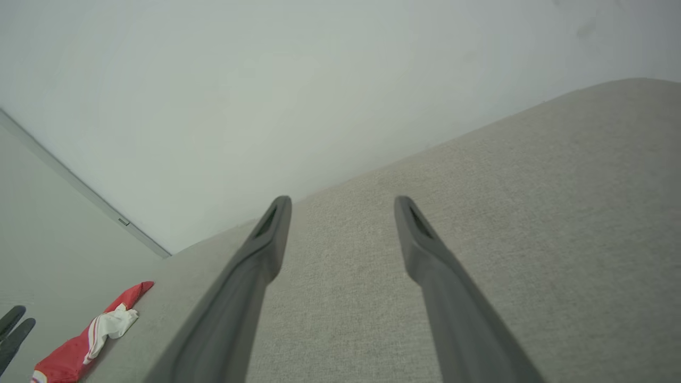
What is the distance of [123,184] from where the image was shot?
33.55 inches

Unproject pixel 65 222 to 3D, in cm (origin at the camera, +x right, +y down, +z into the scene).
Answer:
(-87.8, 10.9, 79.2)

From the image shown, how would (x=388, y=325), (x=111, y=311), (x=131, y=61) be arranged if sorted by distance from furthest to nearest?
(x=131, y=61) > (x=111, y=311) > (x=388, y=325)

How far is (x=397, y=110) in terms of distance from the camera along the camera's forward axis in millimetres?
597

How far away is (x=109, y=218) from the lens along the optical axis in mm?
906

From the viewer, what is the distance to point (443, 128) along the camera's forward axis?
606mm

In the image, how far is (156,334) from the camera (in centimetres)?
39.3

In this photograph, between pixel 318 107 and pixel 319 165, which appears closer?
pixel 318 107

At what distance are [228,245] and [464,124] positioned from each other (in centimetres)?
58.1

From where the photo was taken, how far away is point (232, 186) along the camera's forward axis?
79.3 centimetres

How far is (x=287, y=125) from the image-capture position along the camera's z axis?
655 mm

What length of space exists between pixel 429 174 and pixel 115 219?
3.611 ft

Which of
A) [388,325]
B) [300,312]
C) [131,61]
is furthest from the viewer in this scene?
[131,61]

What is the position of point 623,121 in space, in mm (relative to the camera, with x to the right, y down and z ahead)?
(325, -77, 277)

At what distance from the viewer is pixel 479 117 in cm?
58.0

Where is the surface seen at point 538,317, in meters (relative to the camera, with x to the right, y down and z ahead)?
(0.142, 0.091, 0.178)

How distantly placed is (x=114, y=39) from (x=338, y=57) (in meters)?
0.544

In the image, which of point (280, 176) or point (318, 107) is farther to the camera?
point (280, 176)

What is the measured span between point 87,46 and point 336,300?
2.792 feet

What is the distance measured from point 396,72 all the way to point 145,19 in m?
0.575

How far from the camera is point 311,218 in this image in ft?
1.438

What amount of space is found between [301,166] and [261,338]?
0.489 metres

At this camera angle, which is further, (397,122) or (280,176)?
(280,176)
